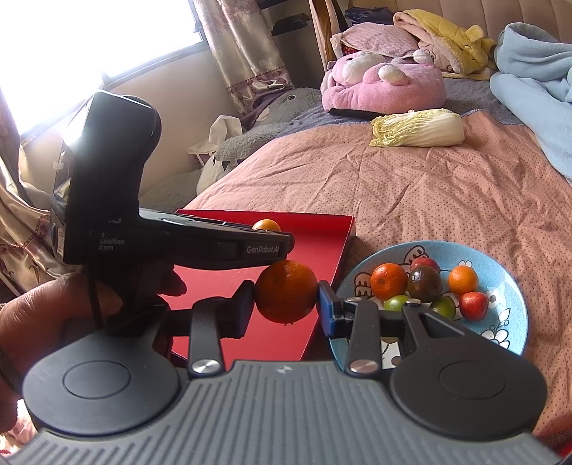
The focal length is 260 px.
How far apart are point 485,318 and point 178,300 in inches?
15.09

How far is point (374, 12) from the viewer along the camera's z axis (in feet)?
3.919

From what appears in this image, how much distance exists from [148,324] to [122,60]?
5.310 ft

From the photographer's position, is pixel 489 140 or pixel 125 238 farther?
pixel 489 140

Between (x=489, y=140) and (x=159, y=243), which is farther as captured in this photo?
(x=489, y=140)

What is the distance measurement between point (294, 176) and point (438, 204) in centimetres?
29.0

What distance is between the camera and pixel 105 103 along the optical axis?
84 millimetres

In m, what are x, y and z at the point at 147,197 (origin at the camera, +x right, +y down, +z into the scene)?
(-0.657, -0.125, 1.155)

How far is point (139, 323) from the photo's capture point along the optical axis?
0.241ft

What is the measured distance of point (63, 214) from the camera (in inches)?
3.15

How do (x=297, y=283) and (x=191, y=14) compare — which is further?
(x=191, y=14)

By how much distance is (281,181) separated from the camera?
1.754 ft

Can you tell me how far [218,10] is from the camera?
1.247m

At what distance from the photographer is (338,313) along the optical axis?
97 mm

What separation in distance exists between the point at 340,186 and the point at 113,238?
407 mm

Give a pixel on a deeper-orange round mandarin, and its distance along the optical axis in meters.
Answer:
[286,290], 0.120 meters

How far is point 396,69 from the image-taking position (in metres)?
0.522

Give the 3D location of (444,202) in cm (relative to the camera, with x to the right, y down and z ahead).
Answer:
(23.1, -3.0, 33.9)
